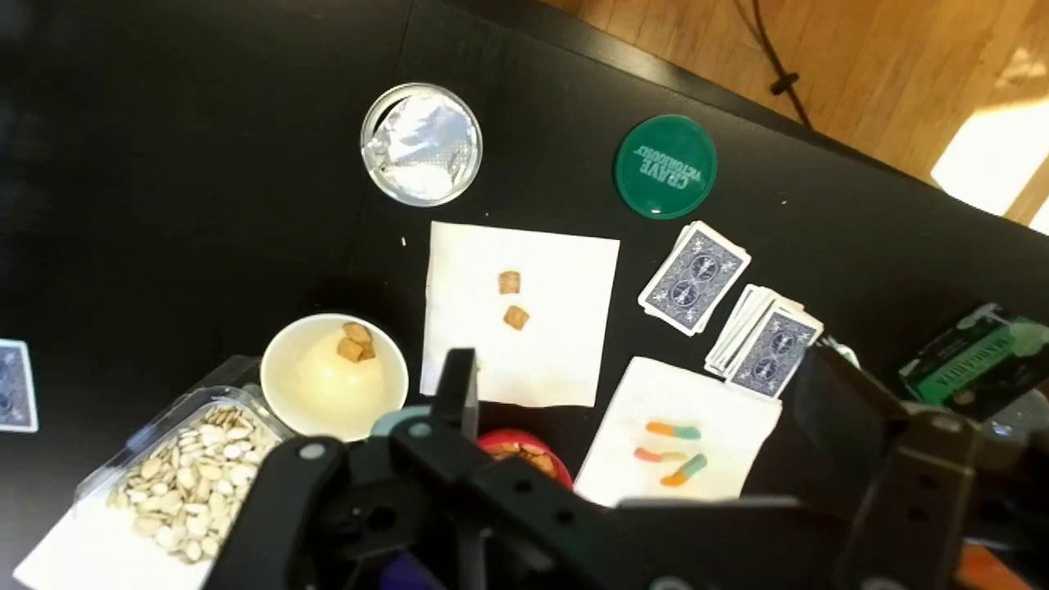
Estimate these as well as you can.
If the napkin @ (x=537, y=359) and the green lid were each laid flat in a case, which would need the longer case, the green lid or the napkin @ (x=537, y=359)?
the napkin
Someone mistakenly called the bigger of these two the smaller one. Which did they call smaller, the napkin @ (x=537, y=359) or the green lid?
the napkin
